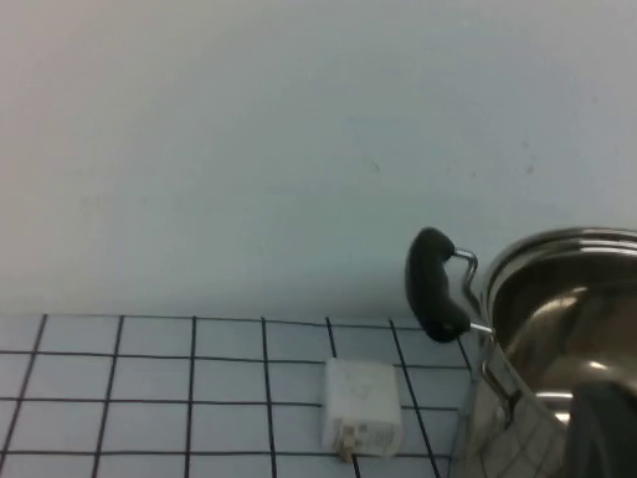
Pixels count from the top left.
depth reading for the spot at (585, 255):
469 mm
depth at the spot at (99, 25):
446 mm
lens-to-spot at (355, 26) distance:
466 mm
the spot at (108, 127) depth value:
479 mm
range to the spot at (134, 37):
452 mm
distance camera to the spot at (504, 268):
431 mm
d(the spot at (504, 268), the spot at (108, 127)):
260 mm
